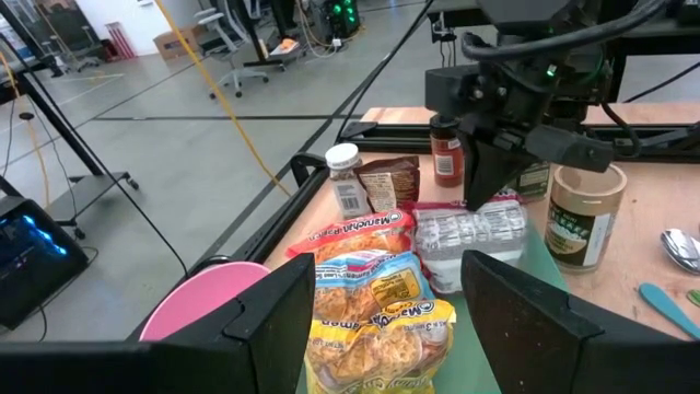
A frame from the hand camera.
Do the gripper's fingertips sit more than 400 millimetres away from the white packet, measured in a straight line? Yes or no? Answer: no
To be centred horizontally in the shot, must the pink bowl near (201, 302) move to the right or to the left? Answer: right
To drag the pink bowl near (201, 302) across to the white packet, does it go up or down in the image? Answer: up
